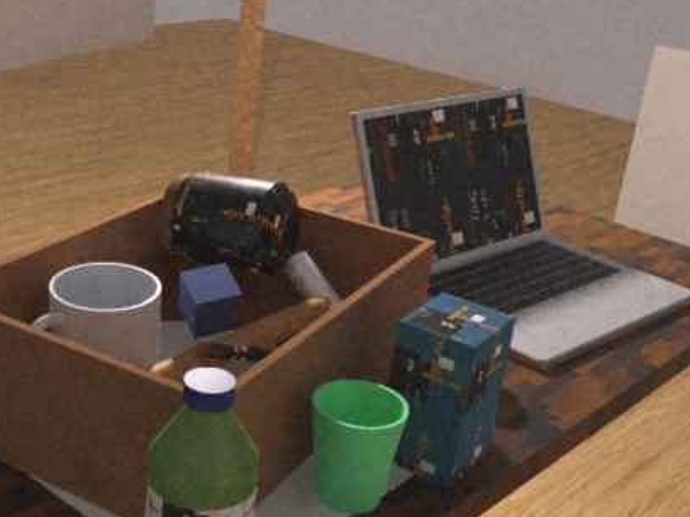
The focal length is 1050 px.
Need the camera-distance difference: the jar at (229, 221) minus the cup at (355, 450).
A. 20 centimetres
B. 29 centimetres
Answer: A. 20 centimetres
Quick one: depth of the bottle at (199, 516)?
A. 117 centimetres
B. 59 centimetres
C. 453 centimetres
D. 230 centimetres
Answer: B. 59 centimetres
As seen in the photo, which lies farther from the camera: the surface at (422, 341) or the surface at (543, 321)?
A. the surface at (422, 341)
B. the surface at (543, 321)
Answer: B. the surface at (543, 321)
